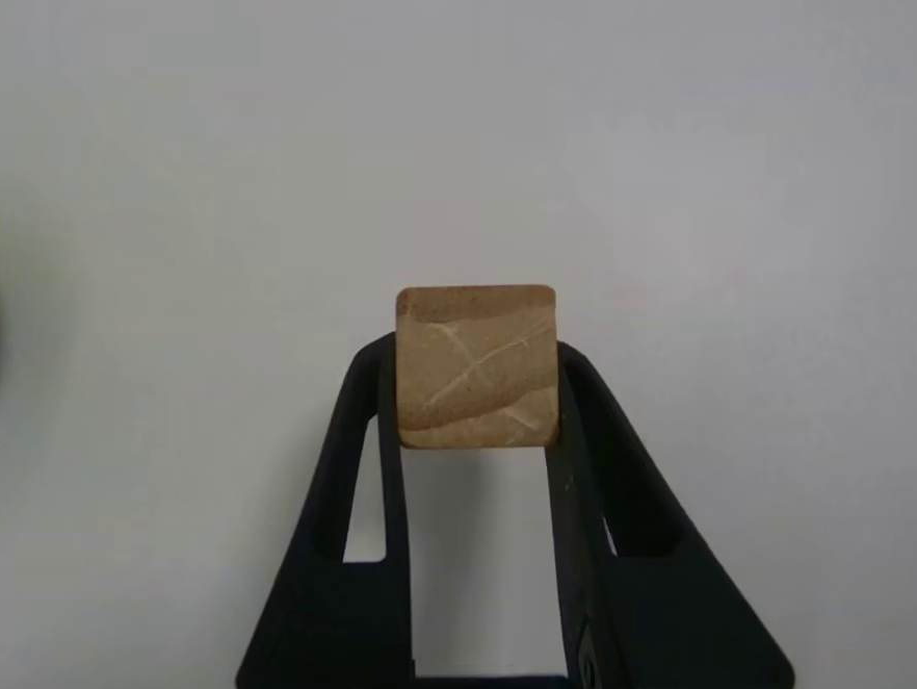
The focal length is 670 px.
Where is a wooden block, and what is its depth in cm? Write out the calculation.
Pixel: (477, 366)
Endpoints: (476, 287), (478, 448)
Size in pixels = √((478 - 476)² + (448 - 287)²) = 161 px
Real size ≈ 2.6 cm
Distance from the camera = focal length · real size / size in pixels = 670 · 2.6 / 161 = 10.8 cm
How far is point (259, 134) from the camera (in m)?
0.176
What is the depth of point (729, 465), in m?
0.157
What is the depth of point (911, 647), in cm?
14.8
